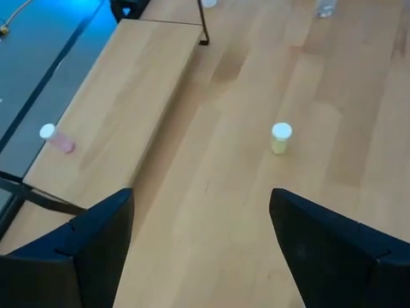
Input: By how much, and which way, is the yellow-green bottle at (x=281, y=136) off to the side of the gripper?
a: right by 14 centimeters b: left by 14 centimeters
Output: a
Input: What is the depth gap between the gripper fingertips and the yellow-green bottle at (x=281, y=136), along the approach direction only?
a: 183 centimeters b: 52 centimeters c: 28 centimeters d: 98 centimeters
Output: c
